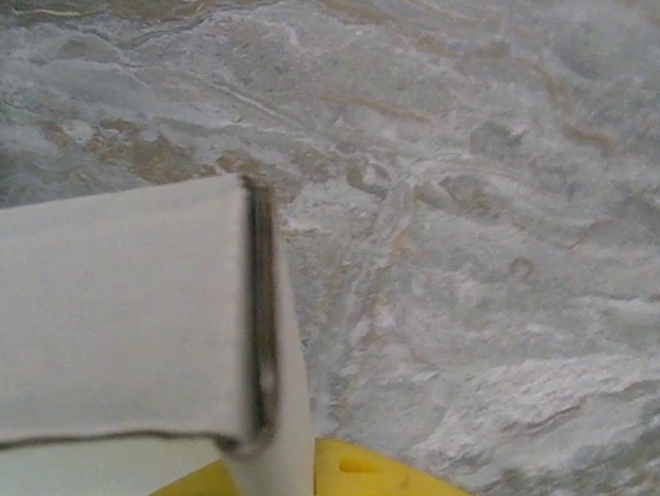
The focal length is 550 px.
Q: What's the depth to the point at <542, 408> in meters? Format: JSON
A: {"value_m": 0.322}
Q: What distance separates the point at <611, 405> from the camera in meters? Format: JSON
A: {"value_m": 0.328}
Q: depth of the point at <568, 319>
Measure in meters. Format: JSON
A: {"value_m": 0.330}
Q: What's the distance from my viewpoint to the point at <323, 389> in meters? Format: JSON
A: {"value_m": 0.305}
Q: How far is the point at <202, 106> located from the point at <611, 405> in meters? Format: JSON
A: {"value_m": 0.296}
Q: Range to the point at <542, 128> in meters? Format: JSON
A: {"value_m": 0.341}
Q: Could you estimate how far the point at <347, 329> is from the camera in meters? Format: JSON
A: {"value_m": 0.312}
